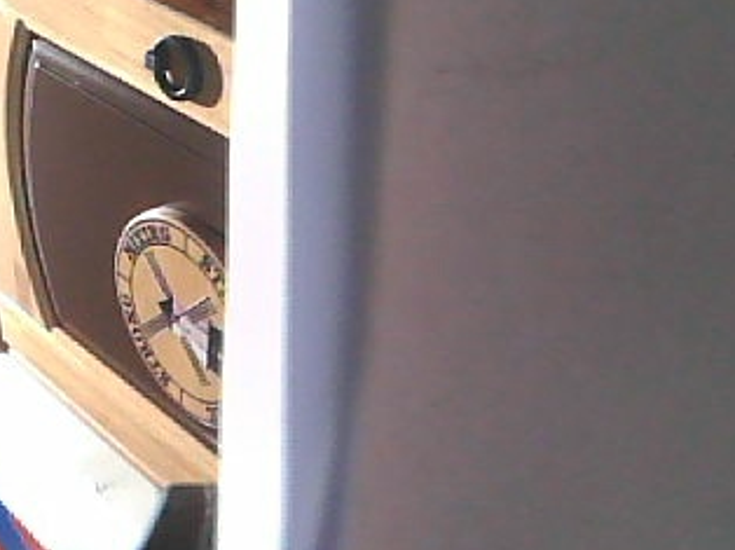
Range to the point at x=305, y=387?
0.079 metres
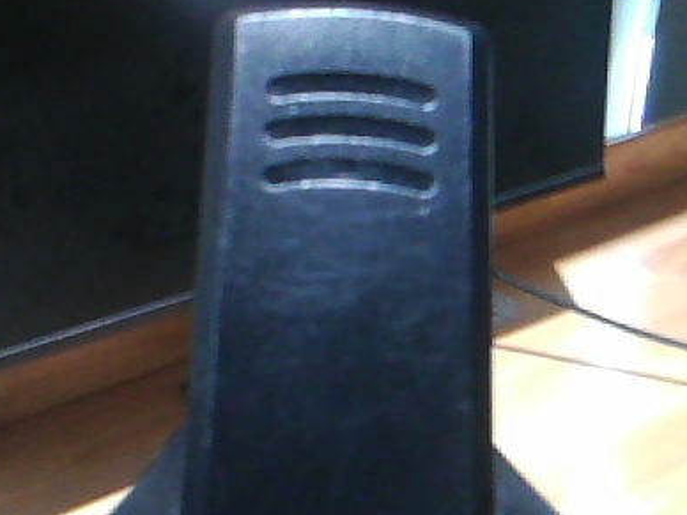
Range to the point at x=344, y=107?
0.103 metres
